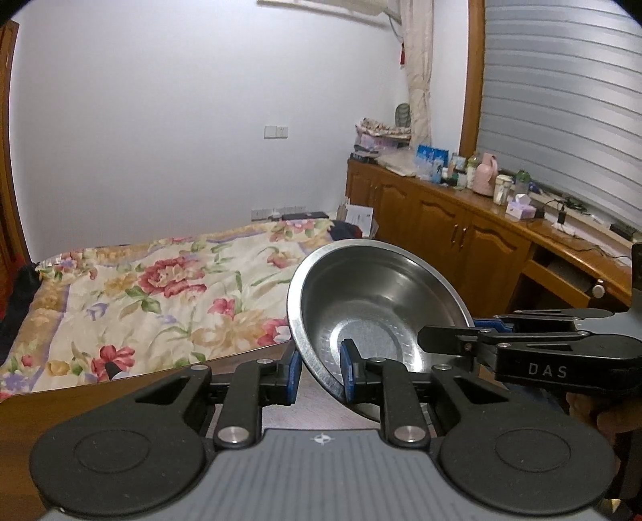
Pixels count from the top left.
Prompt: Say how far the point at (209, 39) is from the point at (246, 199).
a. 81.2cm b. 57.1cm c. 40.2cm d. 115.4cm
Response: d. 115.4cm

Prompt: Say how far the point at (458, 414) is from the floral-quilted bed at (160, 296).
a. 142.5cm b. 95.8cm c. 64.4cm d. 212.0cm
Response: b. 95.8cm

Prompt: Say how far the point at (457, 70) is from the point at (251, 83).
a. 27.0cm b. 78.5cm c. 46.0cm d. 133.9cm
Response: d. 133.9cm

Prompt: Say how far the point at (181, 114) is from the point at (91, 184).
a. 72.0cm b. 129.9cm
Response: a. 72.0cm

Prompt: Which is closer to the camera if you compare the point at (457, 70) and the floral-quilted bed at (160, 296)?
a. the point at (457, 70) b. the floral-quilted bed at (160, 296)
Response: b. the floral-quilted bed at (160, 296)

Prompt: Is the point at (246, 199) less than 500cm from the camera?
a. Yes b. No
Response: a. Yes

